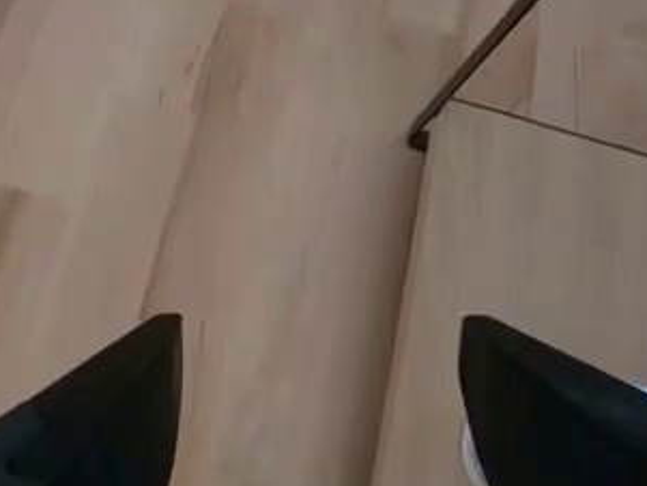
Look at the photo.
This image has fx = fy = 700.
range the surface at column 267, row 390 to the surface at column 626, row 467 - 28.0 centimetres
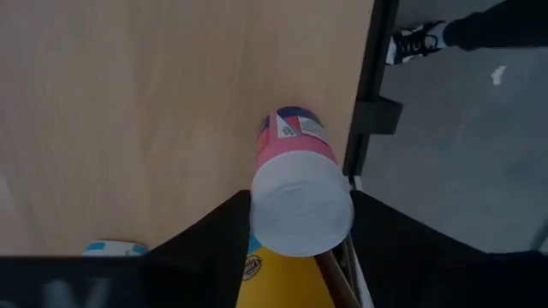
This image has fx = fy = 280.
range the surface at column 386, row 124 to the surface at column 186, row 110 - 15.3 centimetres
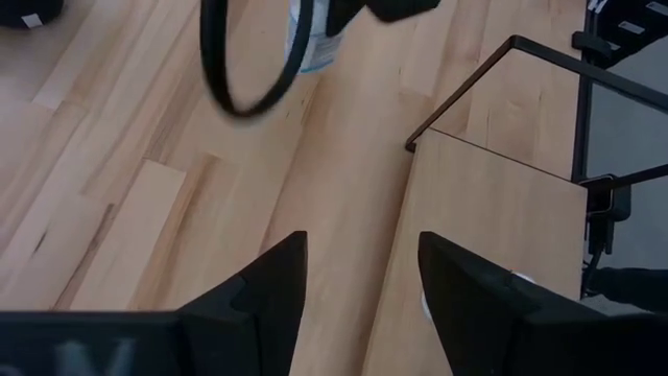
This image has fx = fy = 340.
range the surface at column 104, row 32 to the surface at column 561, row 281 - 53.6 centimetres
